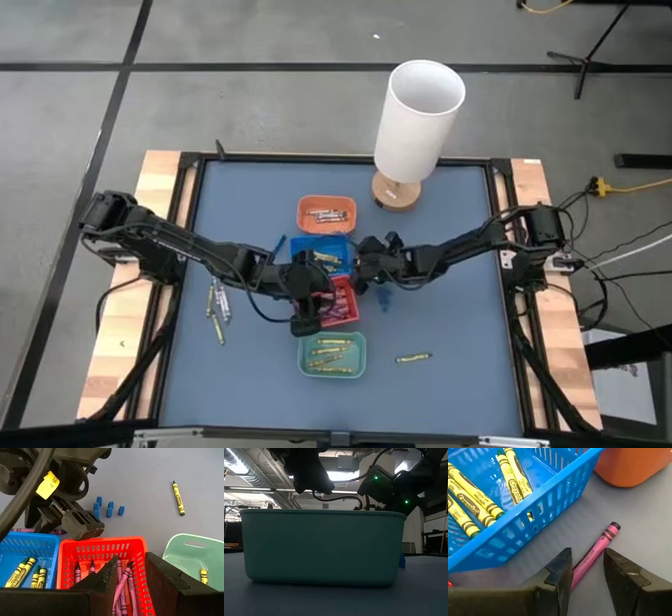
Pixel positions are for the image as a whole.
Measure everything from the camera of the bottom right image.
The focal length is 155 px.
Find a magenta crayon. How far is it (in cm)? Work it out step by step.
Location: (595, 547)
Edge pixels: (572, 580), (616, 523)
Size in the image = √((616 - 572)² + (580 - 523)²) = 72 px
True size ≈ 4.9 cm
Depth = focal length · true size / size in the image = 155 · 4.9 / 72 = 10.5 cm
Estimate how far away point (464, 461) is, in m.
0.136
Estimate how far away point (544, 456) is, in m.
0.132
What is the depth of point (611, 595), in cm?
9.6
